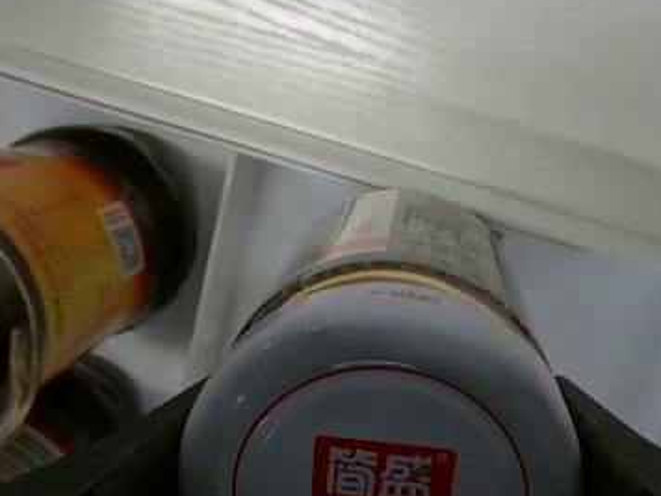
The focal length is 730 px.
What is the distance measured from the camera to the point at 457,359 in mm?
98

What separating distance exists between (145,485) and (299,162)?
11.7cm

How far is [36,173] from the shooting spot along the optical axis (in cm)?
18.5

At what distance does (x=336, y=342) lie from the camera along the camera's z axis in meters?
0.100

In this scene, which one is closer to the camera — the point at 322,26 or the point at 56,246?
the point at 56,246

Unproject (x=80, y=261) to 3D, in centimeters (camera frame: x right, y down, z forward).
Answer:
(-5.8, 0.3, 17.8)

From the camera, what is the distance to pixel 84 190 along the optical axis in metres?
0.193

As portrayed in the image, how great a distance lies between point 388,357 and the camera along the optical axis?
99mm

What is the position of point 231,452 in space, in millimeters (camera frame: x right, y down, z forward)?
(-14, 29, 104)

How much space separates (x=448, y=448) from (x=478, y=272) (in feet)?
0.117

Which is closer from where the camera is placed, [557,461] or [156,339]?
[557,461]

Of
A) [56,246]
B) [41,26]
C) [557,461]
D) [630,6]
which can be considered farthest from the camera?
[41,26]

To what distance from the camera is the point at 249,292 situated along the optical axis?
0.828ft

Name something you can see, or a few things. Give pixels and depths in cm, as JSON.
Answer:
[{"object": "white-lidded jar", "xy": [379, 493], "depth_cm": 10.2}]

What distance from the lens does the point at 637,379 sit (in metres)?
0.237

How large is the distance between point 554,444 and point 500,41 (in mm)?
157

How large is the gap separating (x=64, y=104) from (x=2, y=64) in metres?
0.034

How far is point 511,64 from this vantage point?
226 mm
